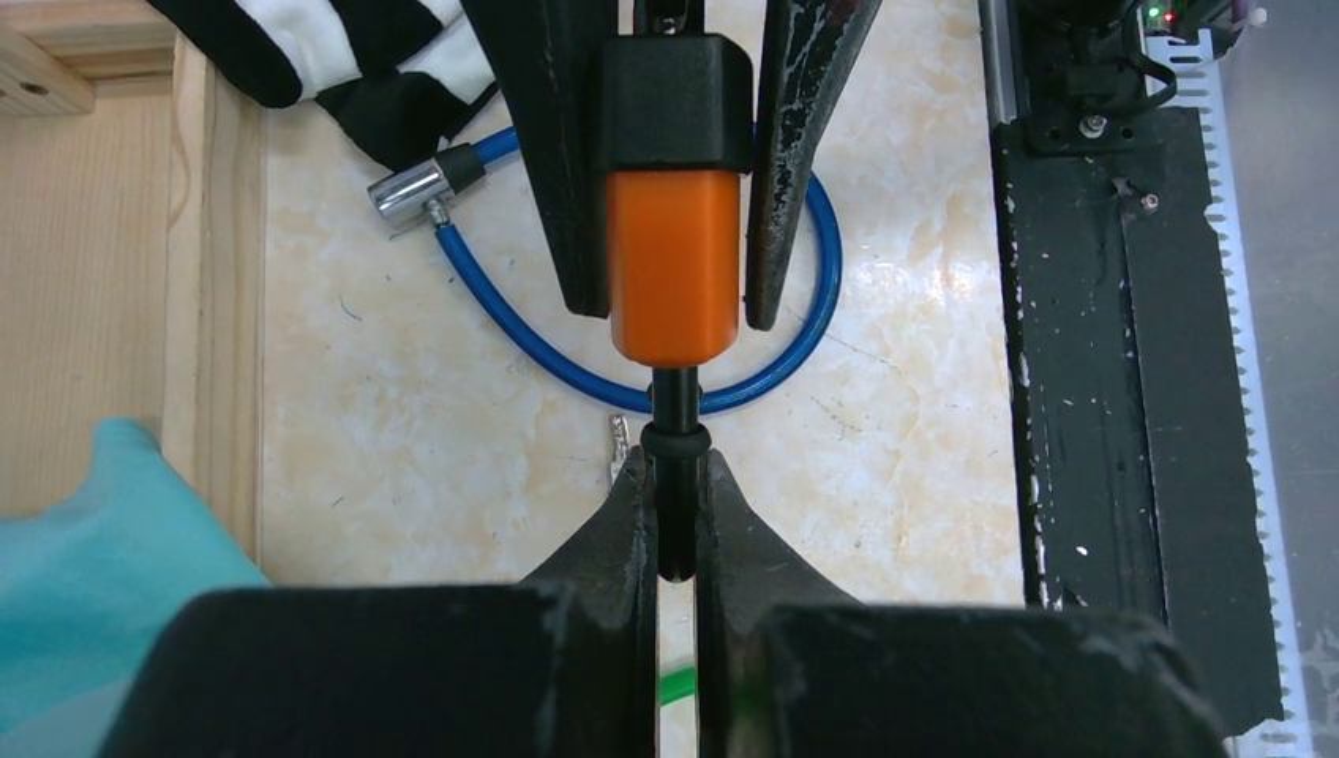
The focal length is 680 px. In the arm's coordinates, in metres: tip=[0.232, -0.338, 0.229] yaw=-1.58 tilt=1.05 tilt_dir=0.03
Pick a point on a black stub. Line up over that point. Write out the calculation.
Black stub: pixel (676, 79)
Spot straight below the gripper: (708, 486)
Error right in the image ≈ 0.004 m
Error up in the image ≈ 0.046 m
Image right, in the arm's axes = (cos(yaw), sin(yaw)) = (cos(-1.58), sin(-1.58)) = (-0.009, -1.000)
Image up, in the arm's axes = (-sin(yaw), cos(yaw)) = (1.000, -0.009)
Move = error right · image right + error up · image up = 0.004 · (-0.009, -1.000) + 0.046 · (1.000, -0.009) = (0.046, -0.004) m
Goal = tip + move = (0.232, -0.338) + (0.046, -0.004) = (0.278, -0.342) m
Length of the move = √(0.046² + (-0.004)²) = 0.046 m
Lined up before moving (within 0.02 m)? 0.046 ≥ 0.02, so no
